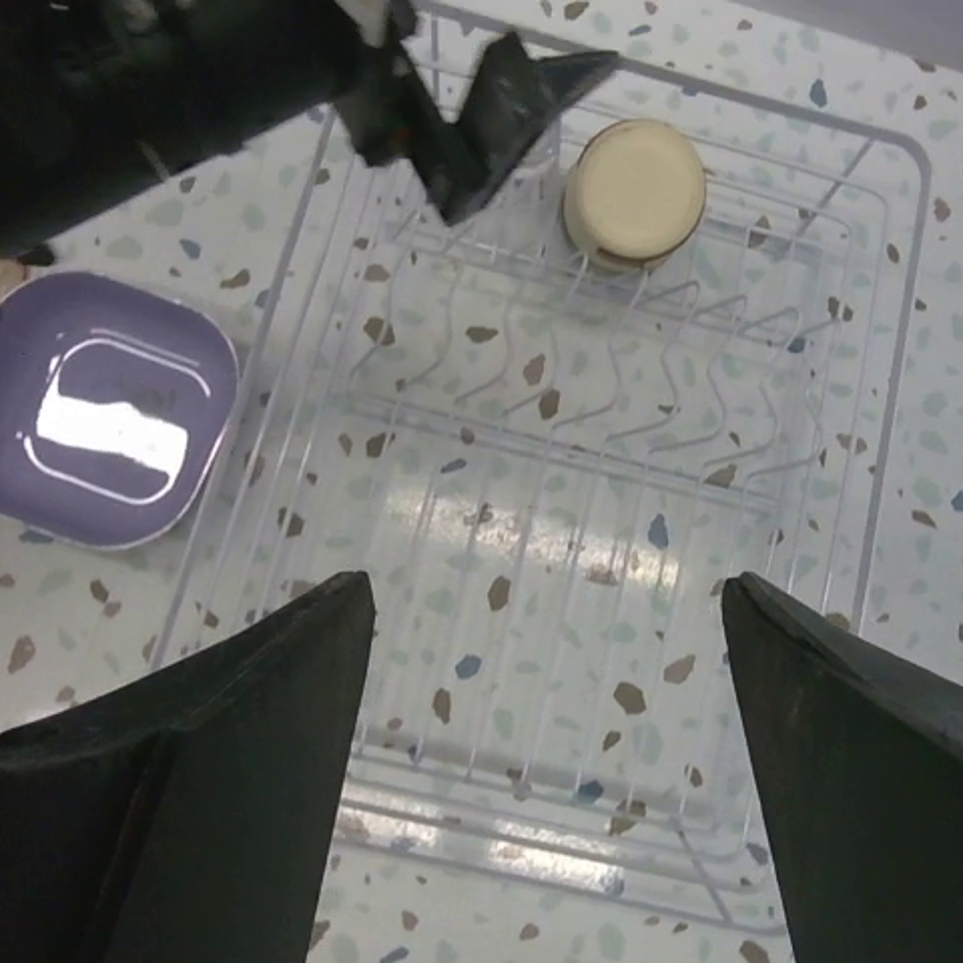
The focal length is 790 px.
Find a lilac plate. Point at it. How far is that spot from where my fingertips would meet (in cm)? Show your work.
Where the fingertips would meet: at (544, 589), depth ≈ 14.9 cm
Lilac plate: at (87, 410), depth ≈ 45.8 cm
Forward = object depth − fingertip depth = 45.8 − 14.9 = 30.9 cm
Right of the fingertips ≈ -27.0 cm
Down from the fingertips ≈ -6.7 cm
Total distance = √(forward² + right² + down²) = √(30.9² + (-27.0)² + (-6.7)²) = 41.6 cm
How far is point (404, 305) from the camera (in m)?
0.490
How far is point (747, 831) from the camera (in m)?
0.459
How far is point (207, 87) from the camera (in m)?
0.196
